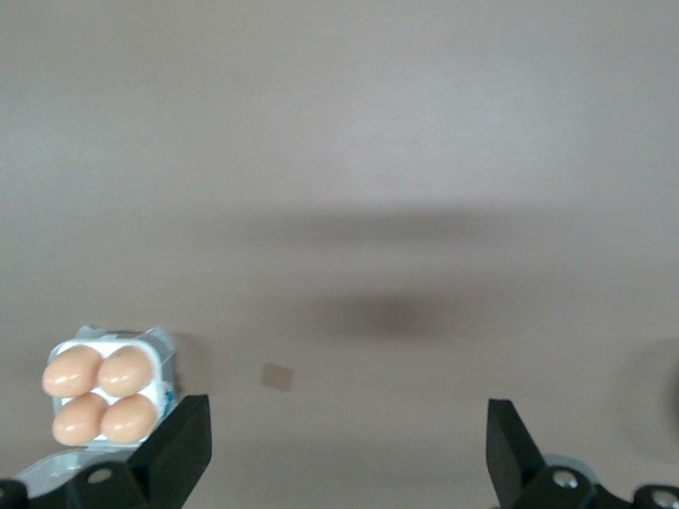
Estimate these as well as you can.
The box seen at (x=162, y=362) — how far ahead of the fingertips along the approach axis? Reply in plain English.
10.0 inches more.
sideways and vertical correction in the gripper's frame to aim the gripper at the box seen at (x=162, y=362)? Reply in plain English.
Move 7.4 inches left and 3.3 inches down.
